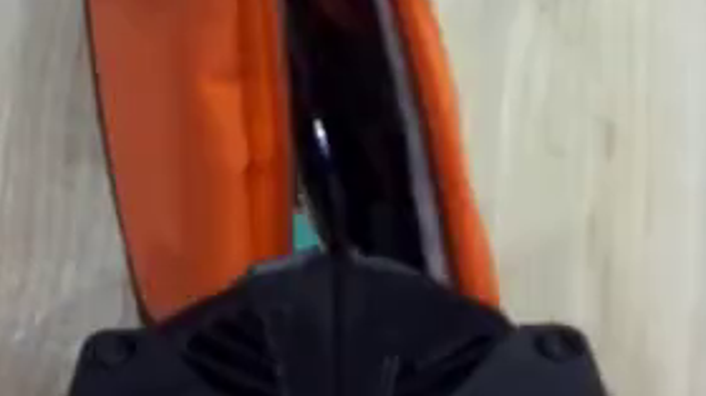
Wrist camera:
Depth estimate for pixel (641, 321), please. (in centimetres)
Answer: I'd say 30.3cm.
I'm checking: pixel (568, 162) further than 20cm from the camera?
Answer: Yes
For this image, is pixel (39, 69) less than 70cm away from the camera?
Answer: Yes
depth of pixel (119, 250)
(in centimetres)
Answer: Approximately 26.3cm.
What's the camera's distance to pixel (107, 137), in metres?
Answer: Depth: 0.240m.
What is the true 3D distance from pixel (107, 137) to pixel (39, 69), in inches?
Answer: About 1.7in apart.
